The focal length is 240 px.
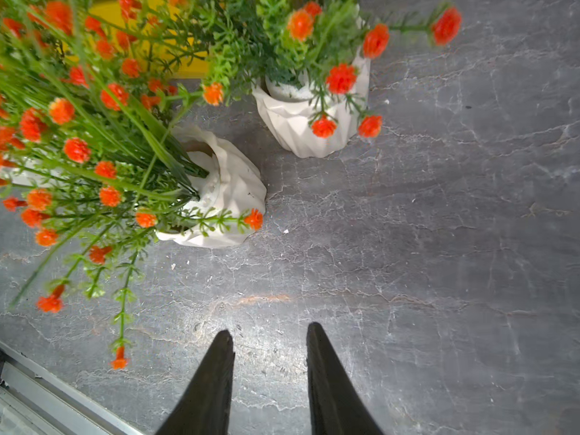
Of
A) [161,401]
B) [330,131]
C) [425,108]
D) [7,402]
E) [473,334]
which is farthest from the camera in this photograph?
[7,402]

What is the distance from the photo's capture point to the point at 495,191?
0.202 metres

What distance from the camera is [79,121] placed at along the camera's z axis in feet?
0.288

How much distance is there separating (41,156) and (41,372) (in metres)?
0.348

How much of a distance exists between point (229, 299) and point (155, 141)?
0.170 m

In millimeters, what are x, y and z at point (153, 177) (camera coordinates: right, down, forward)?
(-69, -19, 115)

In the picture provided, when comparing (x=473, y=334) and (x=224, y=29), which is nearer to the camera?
(x=224, y=29)

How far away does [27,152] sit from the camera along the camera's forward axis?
3.66 inches

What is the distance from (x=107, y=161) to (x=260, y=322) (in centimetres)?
18.1

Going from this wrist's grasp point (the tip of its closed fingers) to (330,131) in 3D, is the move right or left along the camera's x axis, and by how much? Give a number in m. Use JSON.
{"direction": "right", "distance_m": 0.026}

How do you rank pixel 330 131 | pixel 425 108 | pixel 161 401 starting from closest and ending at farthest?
1. pixel 330 131
2. pixel 425 108
3. pixel 161 401

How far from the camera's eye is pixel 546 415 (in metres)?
0.182

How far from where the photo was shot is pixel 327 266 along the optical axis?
22.1 centimetres

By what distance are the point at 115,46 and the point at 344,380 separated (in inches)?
5.85

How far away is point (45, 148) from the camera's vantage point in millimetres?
93

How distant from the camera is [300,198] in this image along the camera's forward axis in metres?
0.234

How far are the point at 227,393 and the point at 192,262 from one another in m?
0.186

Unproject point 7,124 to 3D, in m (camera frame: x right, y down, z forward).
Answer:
(-0.127, -0.039, 0.094)

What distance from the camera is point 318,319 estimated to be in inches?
8.56

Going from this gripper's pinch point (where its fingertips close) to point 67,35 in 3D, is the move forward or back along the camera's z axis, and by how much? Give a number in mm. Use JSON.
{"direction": "back", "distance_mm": 21}

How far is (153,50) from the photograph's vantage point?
0.125 meters

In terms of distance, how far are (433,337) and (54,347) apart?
16.39 inches

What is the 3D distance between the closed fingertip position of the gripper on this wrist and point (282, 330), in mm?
135

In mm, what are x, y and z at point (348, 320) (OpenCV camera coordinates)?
(48, 80, 213)

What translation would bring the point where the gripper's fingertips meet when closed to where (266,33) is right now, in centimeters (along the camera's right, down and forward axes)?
(-0.1, -12.4, 0.9)

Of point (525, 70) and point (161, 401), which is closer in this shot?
point (525, 70)

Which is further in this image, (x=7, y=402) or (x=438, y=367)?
(x=7, y=402)
